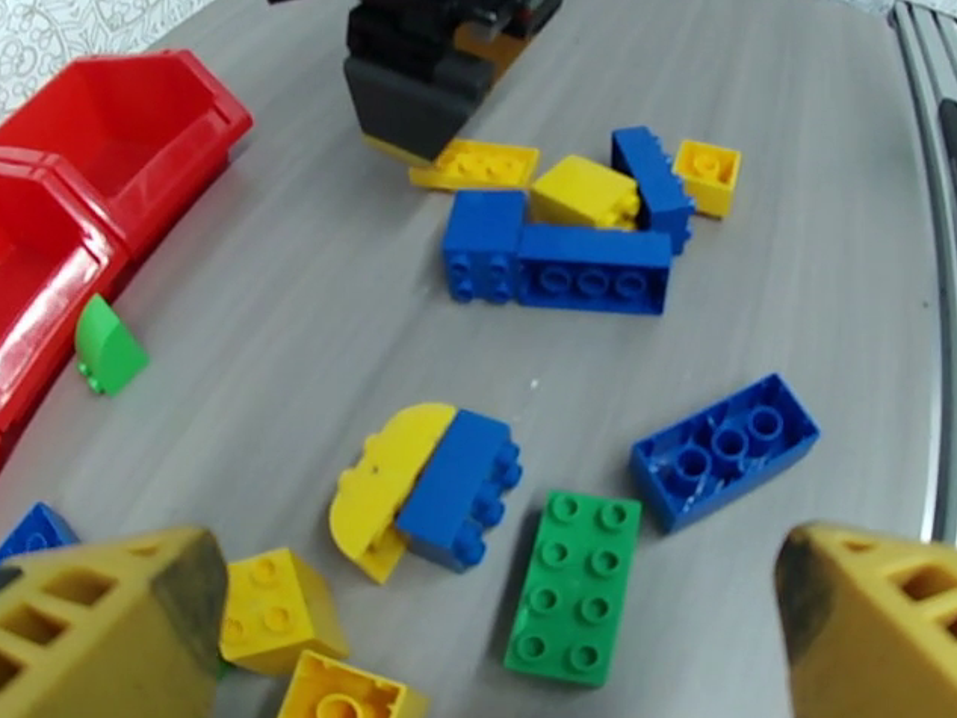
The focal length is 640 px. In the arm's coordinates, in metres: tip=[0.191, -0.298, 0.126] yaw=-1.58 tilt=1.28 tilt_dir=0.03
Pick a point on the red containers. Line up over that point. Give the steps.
Red containers: pixel (20, 266)
Where the gripper would land: (529, 668)
Gap right in the picture ≈ -0.336 m
Gap up in the picture ≈ 0.213 m
Picture right, in the arm's axes = (cos(yaw), sin(yaw)) = (cos(-1.58), sin(-1.58)) = (-0.009, -1.000)
Picture up, in the arm's axes = (-sin(yaw), cos(yaw)) = (1.000, -0.009)
Move = gap right × picture right + gap up × picture up = -0.336 × (-0.009, -1.000) + 0.213 × (1.000, -0.009) = (0.216, 0.334) m
Goal = tip + move = (0.191, -0.298) + (0.216, 0.334) = (0.407, 0.036) m
Length of the move = √(0.216² + 0.334²) = 0.398 m
Lined up before the move (within 0.02 m)? 0.398 ≥ 0.02, so no
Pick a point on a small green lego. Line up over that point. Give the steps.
Small green lego: pixel (108, 346)
Where the gripper would land: (529, 668)
Gap right in the picture ≈ -0.192 m
Gap up in the picture ≈ 0.126 m
Picture right, in the arm's axes = (cos(yaw), sin(yaw)) = (cos(-1.58), sin(-1.58)) = (-0.009, -1.000)
Picture up, in the arm's axes = (-sin(yaw), cos(yaw)) = (1.000, -0.009)
Move = gap right × picture right + gap up × picture up = -0.192 × (-0.009, -1.000) + 0.126 × (1.000, -0.009) = (0.128, 0.191) m
Goal = tip + move = (0.191, -0.298) + (0.128, 0.191) = (0.319, -0.107) m
Length of the move = √(0.128² + 0.191²) = 0.230 m
Lined up before the move (within 0.02 m)? 0.230 ≥ 0.02, so no
